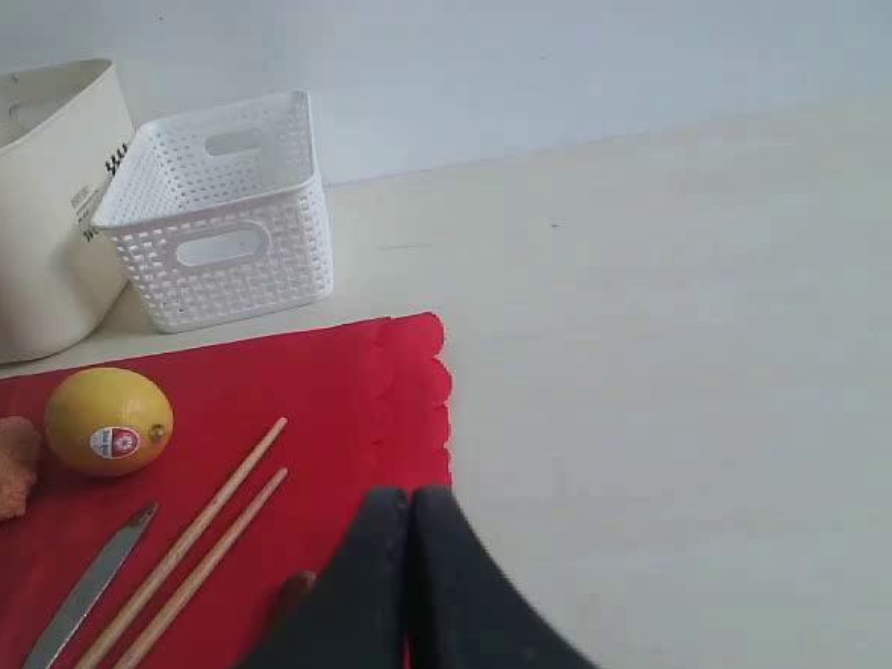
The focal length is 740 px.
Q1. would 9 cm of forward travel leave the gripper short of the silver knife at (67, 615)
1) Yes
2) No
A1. 1)

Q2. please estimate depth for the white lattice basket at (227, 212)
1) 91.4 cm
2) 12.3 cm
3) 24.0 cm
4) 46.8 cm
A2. 4)

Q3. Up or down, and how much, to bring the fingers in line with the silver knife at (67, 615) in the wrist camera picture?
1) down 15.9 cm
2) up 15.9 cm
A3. 1)

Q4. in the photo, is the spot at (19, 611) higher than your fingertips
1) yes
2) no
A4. 2)

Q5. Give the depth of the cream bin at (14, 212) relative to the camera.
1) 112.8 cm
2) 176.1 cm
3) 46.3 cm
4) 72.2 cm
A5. 3)

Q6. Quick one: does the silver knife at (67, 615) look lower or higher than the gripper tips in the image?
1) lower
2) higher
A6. 1)

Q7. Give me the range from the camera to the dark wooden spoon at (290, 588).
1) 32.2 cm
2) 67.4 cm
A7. 1)

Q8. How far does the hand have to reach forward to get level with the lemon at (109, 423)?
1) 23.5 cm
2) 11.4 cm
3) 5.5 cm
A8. 1)

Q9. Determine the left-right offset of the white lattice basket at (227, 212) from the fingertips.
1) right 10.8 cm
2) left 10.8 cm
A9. 2)

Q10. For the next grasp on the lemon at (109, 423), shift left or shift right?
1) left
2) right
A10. 1)

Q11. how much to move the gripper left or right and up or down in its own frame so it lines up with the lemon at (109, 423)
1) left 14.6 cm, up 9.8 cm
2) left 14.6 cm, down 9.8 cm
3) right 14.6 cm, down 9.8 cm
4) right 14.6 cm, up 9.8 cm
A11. 2)

